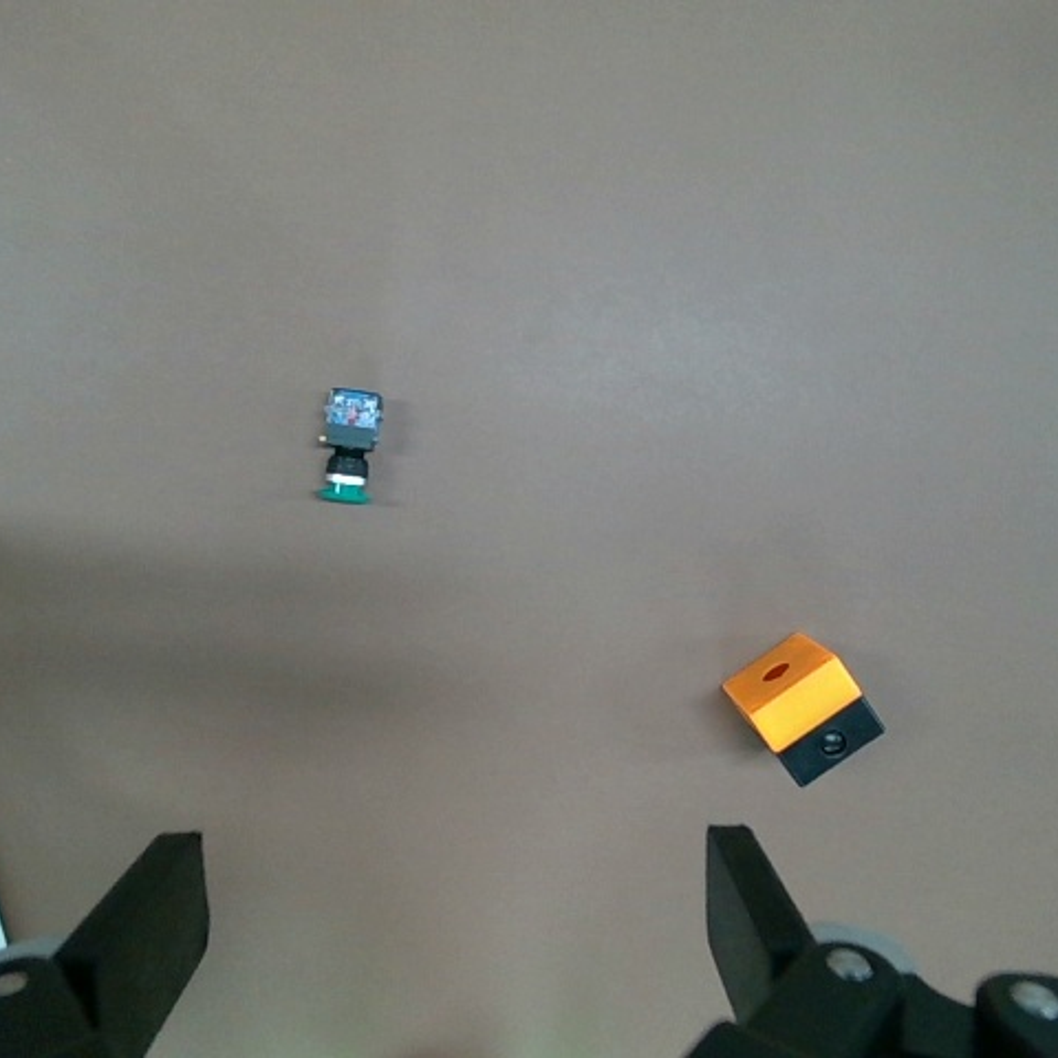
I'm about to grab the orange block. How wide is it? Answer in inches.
2.8
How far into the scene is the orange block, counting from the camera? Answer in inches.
22.5
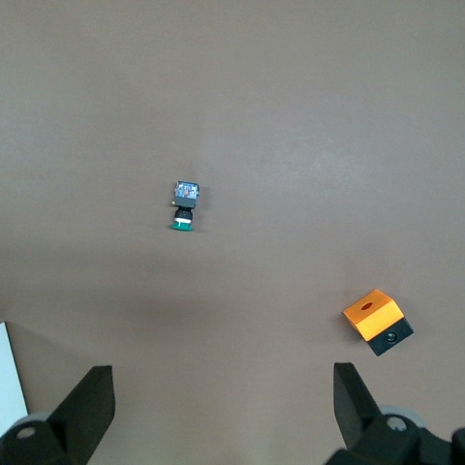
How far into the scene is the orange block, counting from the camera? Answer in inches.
23.0
